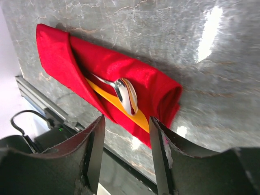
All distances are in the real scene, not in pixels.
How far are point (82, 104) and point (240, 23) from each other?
0.245 meters

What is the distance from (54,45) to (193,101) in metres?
0.196

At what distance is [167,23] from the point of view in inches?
5.12

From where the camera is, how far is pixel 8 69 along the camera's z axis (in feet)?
1.636

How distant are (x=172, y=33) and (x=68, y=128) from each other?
12.15 inches

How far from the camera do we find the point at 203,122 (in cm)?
14.1

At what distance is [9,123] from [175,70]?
652 millimetres

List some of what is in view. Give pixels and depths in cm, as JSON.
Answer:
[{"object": "silver spoon", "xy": [128, 99], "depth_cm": 16.5}, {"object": "narrow case", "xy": [106, 69], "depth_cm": 17.6}, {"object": "orange utensil", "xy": [122, 110], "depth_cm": 18.0}]

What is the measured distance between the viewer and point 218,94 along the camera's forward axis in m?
0.124

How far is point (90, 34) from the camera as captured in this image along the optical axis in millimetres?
198

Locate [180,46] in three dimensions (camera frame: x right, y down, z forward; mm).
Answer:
(42, -43, 130)

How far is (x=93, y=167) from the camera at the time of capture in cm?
10.0

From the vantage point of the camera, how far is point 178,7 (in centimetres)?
12.0

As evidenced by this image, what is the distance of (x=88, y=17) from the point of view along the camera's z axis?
190 millimetres

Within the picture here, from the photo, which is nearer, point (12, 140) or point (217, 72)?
point (217, 72)

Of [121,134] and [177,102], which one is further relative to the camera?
[121,134]

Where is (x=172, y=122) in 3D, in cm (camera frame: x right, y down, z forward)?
(4.5, 2.6, 16.4)

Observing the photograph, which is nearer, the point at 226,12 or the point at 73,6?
the point at 226,12
